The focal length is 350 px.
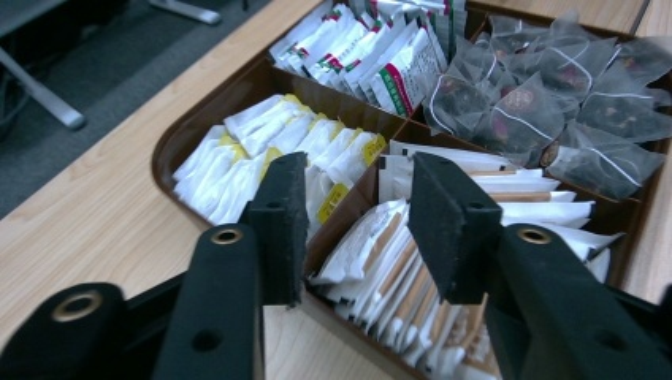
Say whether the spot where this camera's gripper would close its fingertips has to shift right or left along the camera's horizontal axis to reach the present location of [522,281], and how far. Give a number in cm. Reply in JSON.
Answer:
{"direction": "right", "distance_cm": 3.0}

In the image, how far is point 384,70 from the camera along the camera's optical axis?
8.90 inches

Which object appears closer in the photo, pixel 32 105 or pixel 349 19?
pixel 349 19

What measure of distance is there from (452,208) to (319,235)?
0.117 m

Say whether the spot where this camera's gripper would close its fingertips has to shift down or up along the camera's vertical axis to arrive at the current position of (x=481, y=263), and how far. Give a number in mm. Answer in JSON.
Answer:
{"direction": "down", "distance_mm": 22}

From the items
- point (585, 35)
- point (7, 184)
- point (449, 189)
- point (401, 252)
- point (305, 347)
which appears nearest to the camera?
point (449, 189)

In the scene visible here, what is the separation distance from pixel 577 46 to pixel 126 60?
1.936 metres

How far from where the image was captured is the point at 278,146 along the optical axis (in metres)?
0.241

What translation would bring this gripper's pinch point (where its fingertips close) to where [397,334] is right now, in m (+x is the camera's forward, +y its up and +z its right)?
(0.053, -0.072, 0.024)

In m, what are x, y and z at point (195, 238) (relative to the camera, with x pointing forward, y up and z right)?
(0.254, -0.036, -0.104)

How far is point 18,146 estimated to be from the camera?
1403 mm

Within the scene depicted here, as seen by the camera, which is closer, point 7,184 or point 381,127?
point 381,127

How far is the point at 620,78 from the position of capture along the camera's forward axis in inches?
7.76

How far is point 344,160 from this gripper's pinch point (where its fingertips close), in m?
0.119

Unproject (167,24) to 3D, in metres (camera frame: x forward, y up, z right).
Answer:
(1.798, 0.875, -0.889)

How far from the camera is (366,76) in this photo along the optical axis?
9.04 inches

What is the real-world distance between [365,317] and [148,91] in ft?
5.450

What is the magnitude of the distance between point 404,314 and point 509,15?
23.0 centimetres

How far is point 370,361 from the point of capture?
19.3 cm

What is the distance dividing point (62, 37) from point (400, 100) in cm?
224.8

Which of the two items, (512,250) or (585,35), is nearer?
(512,250)

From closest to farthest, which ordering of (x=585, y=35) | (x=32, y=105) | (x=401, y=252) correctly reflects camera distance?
(x=401, y=252) → (x=585, y=35) → (x=32, y=105)

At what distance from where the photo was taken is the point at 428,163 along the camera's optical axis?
0.101m

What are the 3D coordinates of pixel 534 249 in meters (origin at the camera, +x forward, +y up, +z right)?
(0.068, -0.012, 0.040)

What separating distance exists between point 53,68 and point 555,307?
226.9 centimetres

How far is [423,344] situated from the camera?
0.156 metres

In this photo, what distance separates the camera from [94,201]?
0.285m
